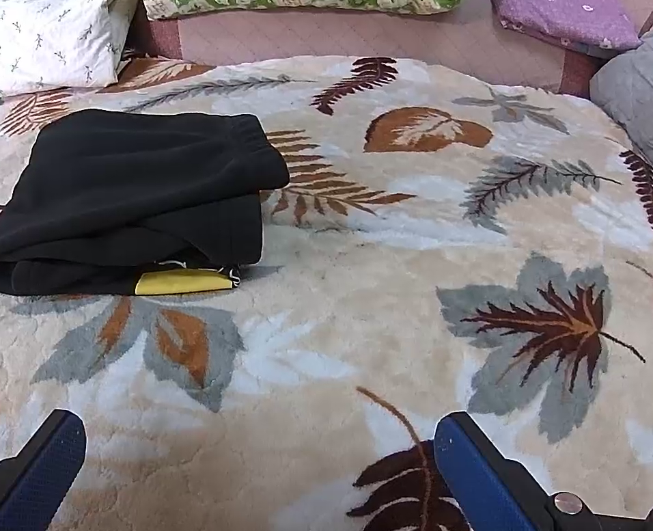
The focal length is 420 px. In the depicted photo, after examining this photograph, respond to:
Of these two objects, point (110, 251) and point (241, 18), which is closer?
point (110, 251)

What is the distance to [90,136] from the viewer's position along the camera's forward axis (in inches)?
10.18

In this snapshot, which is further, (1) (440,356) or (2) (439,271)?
(2) (439,271)

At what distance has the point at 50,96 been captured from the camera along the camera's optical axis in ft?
1.586

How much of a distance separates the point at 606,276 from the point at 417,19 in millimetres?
462

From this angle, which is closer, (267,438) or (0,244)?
(267,438)

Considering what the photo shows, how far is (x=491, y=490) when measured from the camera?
0.078 metres

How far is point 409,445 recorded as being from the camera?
7.16 inches

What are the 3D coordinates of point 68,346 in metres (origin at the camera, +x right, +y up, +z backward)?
(-0.145, -0.045, -0.203)

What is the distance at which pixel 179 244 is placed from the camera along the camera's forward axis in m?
0.223

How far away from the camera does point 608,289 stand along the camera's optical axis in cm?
26.9

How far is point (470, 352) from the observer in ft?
0.740

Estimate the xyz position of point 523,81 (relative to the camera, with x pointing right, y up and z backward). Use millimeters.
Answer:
(331, 299, -589)

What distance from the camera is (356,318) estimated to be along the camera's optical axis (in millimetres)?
240

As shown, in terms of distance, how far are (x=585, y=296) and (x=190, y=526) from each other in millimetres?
285

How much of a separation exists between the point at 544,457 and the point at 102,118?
360 mm

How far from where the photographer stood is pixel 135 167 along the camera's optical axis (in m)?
0.245

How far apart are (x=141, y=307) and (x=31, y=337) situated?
7.4 cm

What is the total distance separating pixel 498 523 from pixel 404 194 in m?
0.286

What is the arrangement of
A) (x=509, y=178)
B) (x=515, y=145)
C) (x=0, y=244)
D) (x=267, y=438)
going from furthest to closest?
(x=515, y=145), (x=509, y=178), (x=0, y=244), (x=267, y=438)

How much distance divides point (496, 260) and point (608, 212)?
0.178 metres

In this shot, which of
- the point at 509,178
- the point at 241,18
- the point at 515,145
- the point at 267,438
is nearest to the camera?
the point at 267,438

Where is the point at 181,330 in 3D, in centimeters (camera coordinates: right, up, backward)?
(-8.0, -3.6, -22.2)
